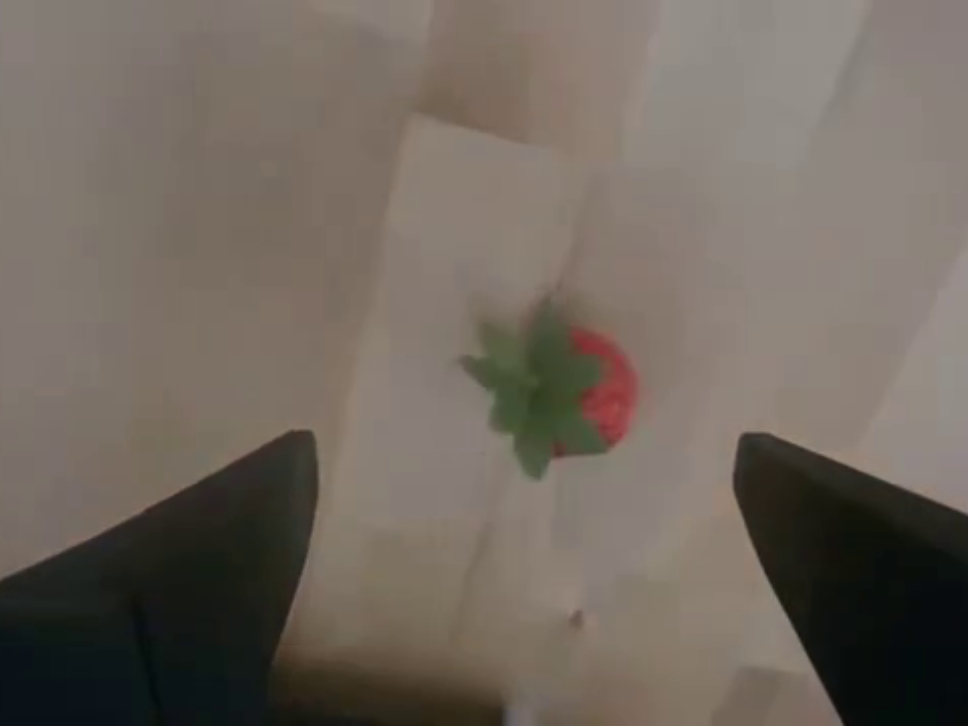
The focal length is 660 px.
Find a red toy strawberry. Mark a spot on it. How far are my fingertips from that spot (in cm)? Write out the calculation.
Where the fingertips would meet: pixel (519, 475), depth ≈ 10.9 cm
Red toy strawberry: pixel (555, 372), depth ≈ 15.3 cm
Forward = object depth - fingertip depth = 15.3 - 10.9 = 4.4 cm
Right of the fingertips ≈ 1.3 cm
Down from the fingertips ≈ -1.6 cm
Distance = √(forward² + right² + down²) = √(4.4² + 1.3² + (-1.6)²) = 4.9 cm
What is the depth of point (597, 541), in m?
0.192
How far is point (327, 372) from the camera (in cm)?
16.8
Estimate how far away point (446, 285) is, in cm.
16.2
